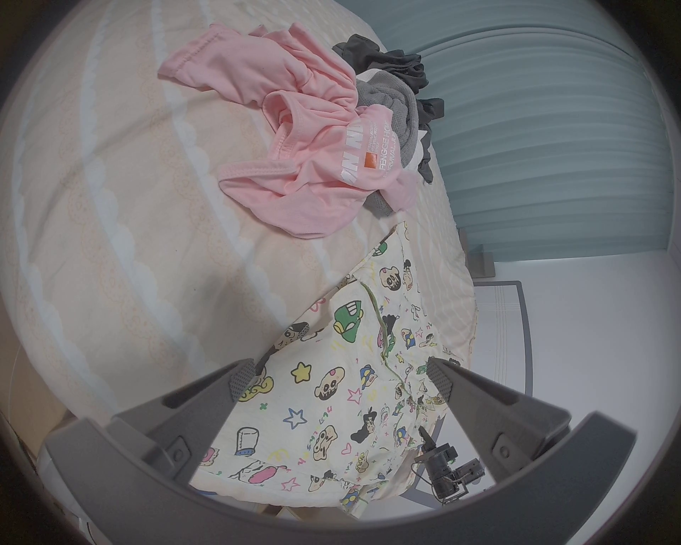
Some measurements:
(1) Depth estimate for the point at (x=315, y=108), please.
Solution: Around 16 centimeters.
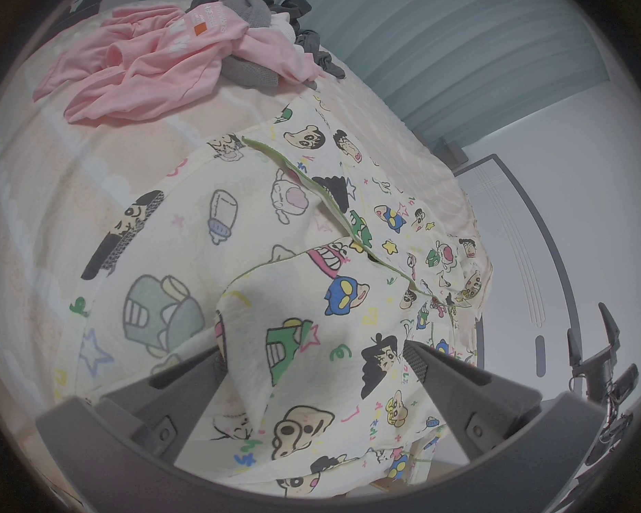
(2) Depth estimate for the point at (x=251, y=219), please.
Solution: Around 12 centimeters.
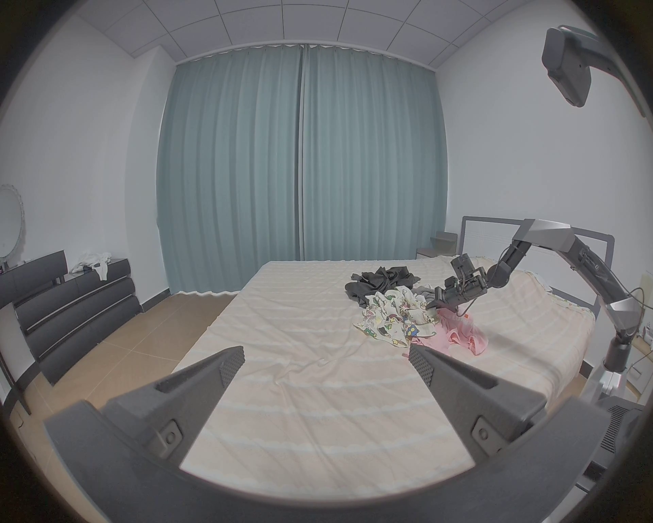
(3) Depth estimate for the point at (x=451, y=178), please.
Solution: Around 167 centimeters.
